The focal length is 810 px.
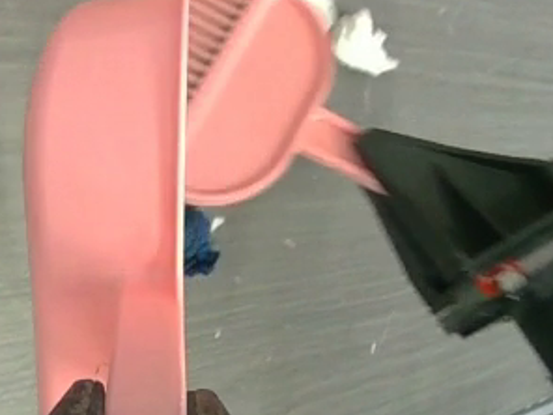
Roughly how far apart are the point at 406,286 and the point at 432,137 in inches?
4.25

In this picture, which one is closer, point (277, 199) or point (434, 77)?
point (277, 199)

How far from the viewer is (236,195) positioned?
0.361 metres

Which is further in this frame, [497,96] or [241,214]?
[497,96]

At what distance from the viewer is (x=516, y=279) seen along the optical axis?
13.24 inches

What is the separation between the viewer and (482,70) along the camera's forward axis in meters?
0.655

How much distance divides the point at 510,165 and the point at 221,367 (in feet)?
0.631

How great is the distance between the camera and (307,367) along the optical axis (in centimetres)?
52.0

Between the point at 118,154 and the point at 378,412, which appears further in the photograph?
the point at 378,412

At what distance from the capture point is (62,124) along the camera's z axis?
15.8cm

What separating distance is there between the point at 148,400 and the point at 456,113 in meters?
0.542

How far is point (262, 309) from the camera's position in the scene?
0.483 meters

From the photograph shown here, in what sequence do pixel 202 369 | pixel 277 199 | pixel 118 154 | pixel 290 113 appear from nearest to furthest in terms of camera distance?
pixel 118 154
pixel 290 113
pixel 202 369
pixel 277 199

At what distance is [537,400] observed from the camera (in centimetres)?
79.0

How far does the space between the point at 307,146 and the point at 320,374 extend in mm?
207

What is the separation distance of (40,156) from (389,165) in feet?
0.757

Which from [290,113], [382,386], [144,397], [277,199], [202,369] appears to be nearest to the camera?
[144,397]

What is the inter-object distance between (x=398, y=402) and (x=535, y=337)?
0.265m

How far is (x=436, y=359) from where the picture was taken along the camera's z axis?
641 mm

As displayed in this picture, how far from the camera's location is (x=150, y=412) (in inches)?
4.61

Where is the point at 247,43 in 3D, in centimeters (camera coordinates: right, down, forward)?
(-1.5, -7.5, 39.1)

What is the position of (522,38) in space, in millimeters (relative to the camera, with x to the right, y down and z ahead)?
(190, -131, 697)

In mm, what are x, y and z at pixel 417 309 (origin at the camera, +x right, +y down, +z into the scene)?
(102, 77, 616)
